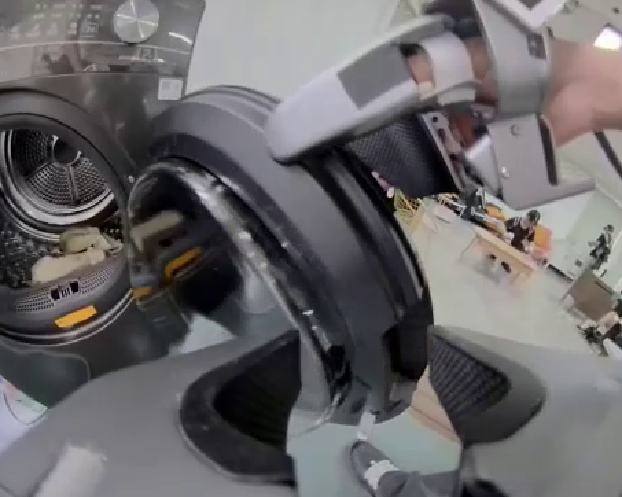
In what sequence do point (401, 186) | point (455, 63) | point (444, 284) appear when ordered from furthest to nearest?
point (444, 284) → point (401, 186) → point (455, 63)

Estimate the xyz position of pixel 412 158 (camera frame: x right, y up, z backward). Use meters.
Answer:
(0.075, 0.069, -0.135)

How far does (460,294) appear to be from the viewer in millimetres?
1623

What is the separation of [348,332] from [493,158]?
0.454ft

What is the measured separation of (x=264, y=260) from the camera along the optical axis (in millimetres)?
124

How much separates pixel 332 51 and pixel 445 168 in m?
1.59

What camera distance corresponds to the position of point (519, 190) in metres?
0.08

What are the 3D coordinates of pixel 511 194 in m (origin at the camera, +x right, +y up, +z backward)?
(0.112, 0.030, -0.080)

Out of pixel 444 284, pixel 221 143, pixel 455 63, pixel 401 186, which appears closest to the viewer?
pixel 455 63

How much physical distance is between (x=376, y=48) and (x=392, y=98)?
0.03 metres

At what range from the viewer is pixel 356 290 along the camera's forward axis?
117 millimetres

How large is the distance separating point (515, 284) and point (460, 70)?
312.1 centimetres

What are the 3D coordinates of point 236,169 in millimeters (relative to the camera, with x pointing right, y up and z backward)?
(-47, 48, -124)

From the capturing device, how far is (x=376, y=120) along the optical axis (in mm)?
87

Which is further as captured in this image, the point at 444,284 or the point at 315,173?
the point at 444,284

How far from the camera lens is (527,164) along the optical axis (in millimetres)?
70

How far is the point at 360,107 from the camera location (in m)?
0.09

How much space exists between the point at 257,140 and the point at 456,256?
271.5 centimetres

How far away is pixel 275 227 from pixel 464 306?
202.9 cm

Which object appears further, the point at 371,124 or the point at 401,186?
the point at 401,186

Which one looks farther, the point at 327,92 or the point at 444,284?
the point at 444,284

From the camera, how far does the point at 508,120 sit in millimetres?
66

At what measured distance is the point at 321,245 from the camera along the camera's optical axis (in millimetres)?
117
